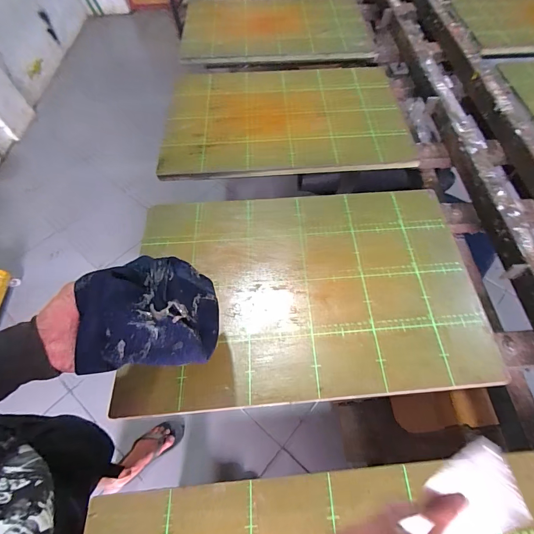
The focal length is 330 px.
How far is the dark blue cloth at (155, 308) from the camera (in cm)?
40.3
